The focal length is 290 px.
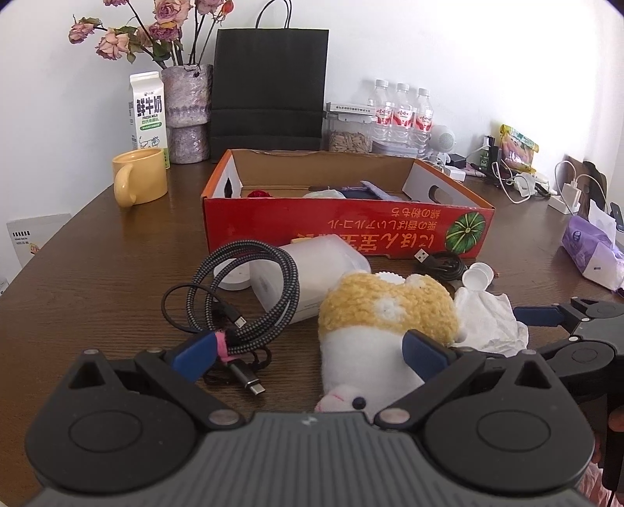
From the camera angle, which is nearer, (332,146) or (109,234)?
(109,234)

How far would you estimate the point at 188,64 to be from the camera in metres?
0.492

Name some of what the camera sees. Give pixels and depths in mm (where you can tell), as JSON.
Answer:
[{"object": "purple tissue pack", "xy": [589, 250]}, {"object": "red cardboard box", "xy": [351, 226], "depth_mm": 281}, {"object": "braided cable", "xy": [250, 296]}, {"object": "clear plastic container", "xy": [308, 273]}, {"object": "yellow mug", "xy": [139, 181], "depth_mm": 392}]

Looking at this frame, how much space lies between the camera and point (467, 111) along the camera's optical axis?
0.720 metres

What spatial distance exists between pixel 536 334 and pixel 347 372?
0.722 feet

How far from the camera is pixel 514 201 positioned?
1.941 feet

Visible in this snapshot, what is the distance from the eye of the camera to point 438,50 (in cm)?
61.3

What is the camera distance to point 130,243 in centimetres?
31.3

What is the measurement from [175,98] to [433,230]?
58.8cm

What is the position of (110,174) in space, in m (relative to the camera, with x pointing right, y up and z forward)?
(-0.596, 0.257, 0.693)

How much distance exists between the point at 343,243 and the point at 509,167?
0.867 meters

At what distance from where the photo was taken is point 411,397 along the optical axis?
67mm

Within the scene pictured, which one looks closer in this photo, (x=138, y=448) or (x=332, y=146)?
(x=138, y=448)

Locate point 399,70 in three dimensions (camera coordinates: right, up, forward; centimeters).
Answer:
(24.5, 51.9, 64.8)

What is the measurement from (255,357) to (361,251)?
164 mm

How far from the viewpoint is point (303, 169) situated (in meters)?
0.468

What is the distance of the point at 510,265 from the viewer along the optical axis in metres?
0.332
